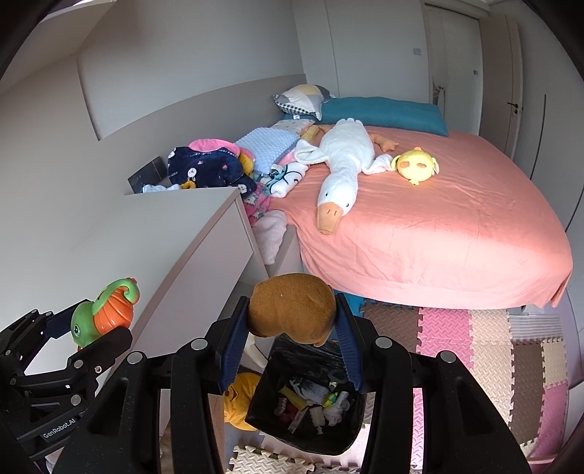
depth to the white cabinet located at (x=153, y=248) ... 13 in
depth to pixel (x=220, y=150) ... 27 in
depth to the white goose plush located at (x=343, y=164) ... 34 in
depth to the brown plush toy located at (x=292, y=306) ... 4 in
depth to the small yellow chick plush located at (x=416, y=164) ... 33 in
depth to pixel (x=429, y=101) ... 78 in
